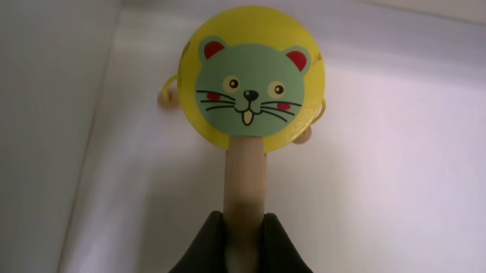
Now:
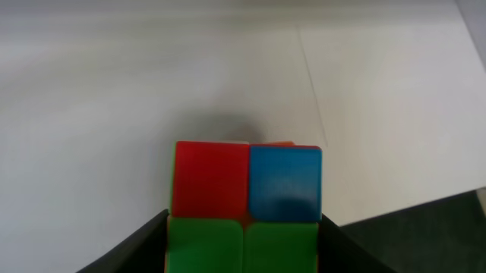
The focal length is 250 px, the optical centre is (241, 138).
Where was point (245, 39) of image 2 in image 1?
out of view
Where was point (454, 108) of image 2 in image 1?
out of view
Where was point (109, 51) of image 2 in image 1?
[456, 81]
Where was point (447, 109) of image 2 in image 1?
out of view
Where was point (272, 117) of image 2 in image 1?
out of view
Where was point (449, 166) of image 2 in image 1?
out of view
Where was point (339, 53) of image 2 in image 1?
out of view
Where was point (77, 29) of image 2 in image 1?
[432, 57]
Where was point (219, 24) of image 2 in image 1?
out of view
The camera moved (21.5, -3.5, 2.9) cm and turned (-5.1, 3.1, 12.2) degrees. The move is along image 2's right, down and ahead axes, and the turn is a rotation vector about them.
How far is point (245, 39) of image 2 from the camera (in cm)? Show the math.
In image 1: out of view, so can't triangulate
Depth by eye: about 17.5 cm
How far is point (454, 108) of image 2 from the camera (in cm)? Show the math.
In image 1: out of view, so can't triangulate
Depth by eye: about 20.2 cm
